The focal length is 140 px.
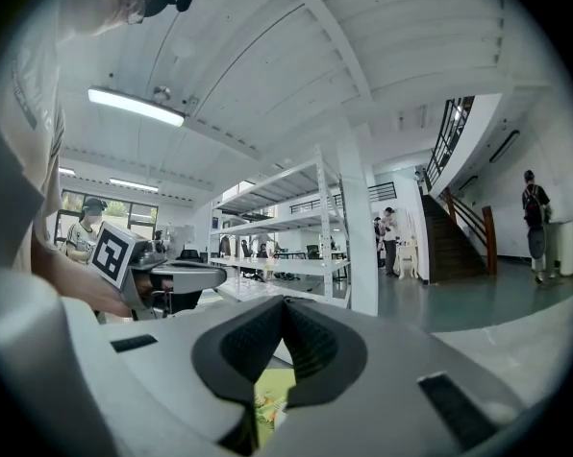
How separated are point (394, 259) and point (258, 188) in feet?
12.260

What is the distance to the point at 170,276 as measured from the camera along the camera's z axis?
0.155 m

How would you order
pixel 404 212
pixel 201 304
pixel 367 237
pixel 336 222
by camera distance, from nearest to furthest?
pixel 201 304, pixel 367 237, pixel 336 222, pixel 404 212

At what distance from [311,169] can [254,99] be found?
1219 millimetres

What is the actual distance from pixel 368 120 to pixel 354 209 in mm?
1218

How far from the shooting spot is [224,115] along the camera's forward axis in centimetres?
155.2

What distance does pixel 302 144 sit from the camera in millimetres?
1890

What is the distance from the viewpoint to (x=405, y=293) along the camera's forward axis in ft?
6.538

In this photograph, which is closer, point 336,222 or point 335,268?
point 335,268

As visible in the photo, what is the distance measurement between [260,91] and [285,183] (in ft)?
3.843

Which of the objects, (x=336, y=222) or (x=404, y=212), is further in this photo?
(x=404, y=212)

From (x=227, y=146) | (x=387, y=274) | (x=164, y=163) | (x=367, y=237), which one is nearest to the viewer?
(x=367, y=237)

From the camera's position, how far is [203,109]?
4.533ft

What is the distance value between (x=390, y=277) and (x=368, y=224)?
291.5cm

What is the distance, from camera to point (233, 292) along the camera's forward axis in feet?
5.427

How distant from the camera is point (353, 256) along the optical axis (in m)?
1.274

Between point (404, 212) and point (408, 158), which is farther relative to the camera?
point (408, 158)

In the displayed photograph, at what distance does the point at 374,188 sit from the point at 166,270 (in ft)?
25.474

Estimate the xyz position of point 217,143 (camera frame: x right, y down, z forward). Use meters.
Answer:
(-1.049, -1.298, 1.873)

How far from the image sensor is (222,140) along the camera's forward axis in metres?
1.889

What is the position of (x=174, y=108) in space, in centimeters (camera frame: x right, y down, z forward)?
(-144.5, -154.8, 120.8)

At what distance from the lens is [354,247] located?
1.279m

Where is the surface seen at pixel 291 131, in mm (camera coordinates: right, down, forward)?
(91, -1487, 1941)
